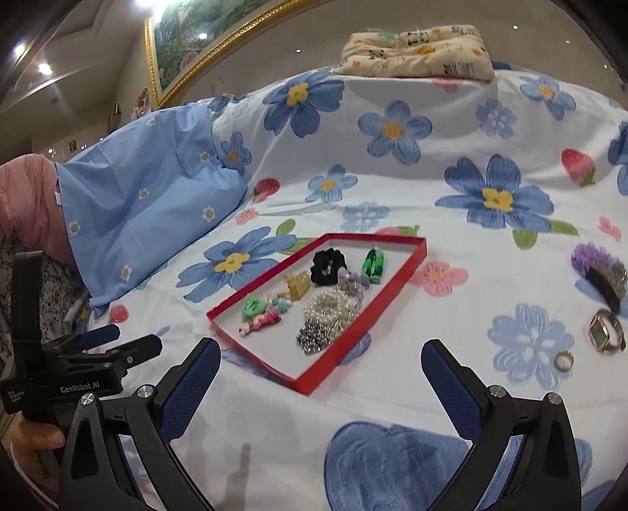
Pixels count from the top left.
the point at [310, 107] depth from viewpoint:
0.559 metres
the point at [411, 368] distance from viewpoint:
0.194 metres
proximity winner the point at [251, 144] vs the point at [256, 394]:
the point at [256, 394]
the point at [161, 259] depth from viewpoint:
0.588 metres
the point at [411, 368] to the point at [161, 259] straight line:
0.675 metres
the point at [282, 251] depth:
0.487 metres
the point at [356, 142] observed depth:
0.555 metres
